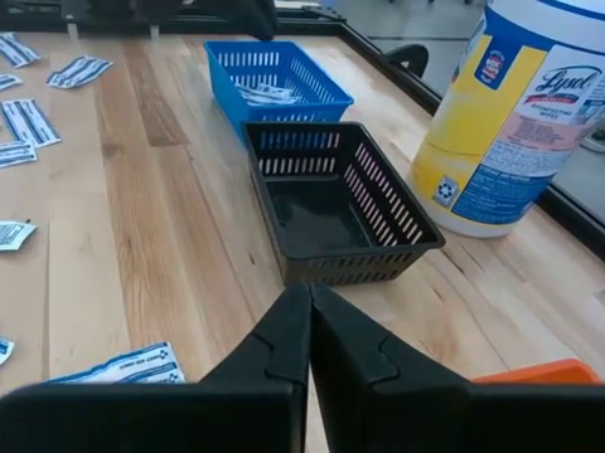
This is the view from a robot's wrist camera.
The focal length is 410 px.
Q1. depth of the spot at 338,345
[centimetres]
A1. 7 centimetres.

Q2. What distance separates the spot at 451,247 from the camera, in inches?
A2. 14 inches.

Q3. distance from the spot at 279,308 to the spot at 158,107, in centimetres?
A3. 40 centimetres.

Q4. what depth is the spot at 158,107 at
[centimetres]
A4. 43 centimetres.

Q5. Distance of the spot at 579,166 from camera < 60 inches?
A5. No.

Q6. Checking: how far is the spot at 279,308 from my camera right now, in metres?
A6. 0.09 metres.

